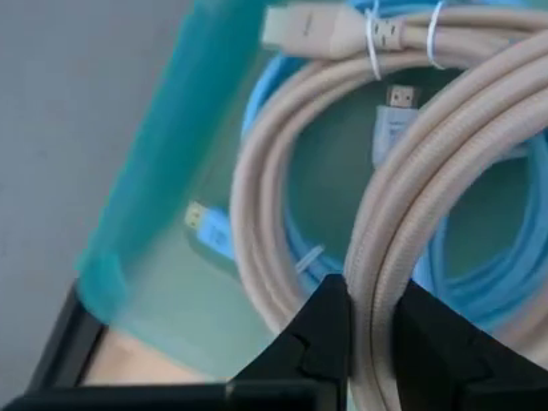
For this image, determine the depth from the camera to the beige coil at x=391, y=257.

9.2 centimetres

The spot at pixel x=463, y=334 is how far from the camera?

7.0 centimetres

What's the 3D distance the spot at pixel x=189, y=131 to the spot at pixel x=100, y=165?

6.2 centimetres

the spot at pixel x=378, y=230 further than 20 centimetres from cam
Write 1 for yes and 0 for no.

0

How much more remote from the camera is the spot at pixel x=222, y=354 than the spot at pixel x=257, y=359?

16.9 centimetres

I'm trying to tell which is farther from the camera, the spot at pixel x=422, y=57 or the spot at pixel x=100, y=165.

the spot at pixel x=100, y=165

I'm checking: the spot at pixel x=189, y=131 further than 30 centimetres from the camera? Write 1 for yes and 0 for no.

0

